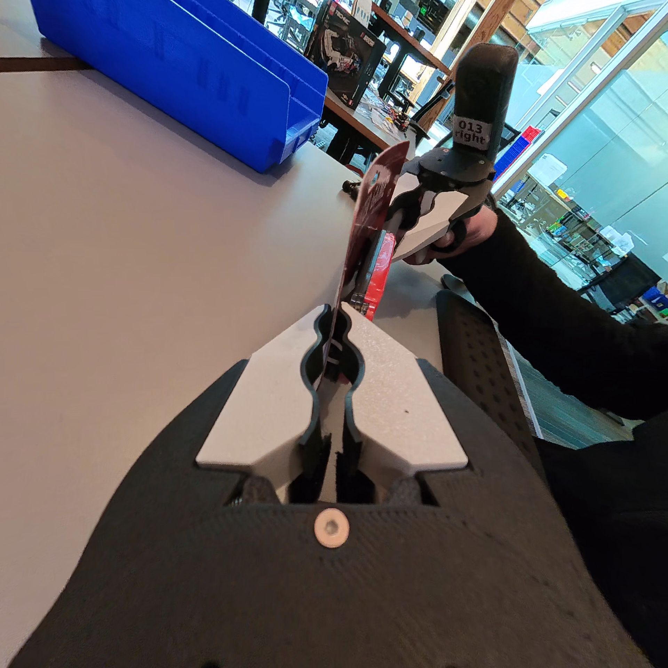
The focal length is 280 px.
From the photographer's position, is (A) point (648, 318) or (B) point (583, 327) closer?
(B) point (583, 327)

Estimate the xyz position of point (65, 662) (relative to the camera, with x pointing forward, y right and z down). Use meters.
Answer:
(0.036, -0.035, 0.043)

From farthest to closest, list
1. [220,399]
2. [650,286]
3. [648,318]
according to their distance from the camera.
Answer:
1. [648,318]
2. [650,286]
3. [220,399]

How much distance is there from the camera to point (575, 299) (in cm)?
35.8

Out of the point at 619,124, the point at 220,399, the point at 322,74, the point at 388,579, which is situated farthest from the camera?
the point at 619,124

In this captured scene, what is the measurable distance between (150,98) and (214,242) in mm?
234

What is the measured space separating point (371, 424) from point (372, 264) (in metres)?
0.126

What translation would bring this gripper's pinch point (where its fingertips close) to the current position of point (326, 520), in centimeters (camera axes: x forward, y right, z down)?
(-10.0, -0.2, 5.0)

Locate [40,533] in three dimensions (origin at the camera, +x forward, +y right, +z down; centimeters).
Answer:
(11.3, -11.9, 8.1)

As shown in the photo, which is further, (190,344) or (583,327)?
(583,327)

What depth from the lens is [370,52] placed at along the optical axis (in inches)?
49.04

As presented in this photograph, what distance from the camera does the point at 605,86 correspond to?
2794 mm

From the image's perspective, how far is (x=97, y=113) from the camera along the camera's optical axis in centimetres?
27.9

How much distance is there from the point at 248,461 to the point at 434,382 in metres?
0.056

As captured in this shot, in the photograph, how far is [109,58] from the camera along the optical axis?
31.0 centimetres

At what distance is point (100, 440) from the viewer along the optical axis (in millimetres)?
139

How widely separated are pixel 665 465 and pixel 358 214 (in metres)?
0.347

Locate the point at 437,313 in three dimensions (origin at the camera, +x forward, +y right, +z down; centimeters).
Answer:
(38.7, 14.4, -2.8)

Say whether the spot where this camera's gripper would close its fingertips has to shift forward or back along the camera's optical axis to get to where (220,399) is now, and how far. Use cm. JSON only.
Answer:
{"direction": "back", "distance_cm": 7.2}

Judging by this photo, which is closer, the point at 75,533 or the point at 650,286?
the point at 75,533

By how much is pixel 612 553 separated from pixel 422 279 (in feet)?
1.137

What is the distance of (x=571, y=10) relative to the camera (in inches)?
157.18

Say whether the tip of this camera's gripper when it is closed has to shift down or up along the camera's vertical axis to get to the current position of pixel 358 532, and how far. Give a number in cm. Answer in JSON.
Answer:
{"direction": "down", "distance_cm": 5.0}

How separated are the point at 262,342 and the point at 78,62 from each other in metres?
0.398

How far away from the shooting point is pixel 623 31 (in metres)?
3.279

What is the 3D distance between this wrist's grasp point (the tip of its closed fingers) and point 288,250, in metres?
0.178

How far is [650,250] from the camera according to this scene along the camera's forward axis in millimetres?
2949
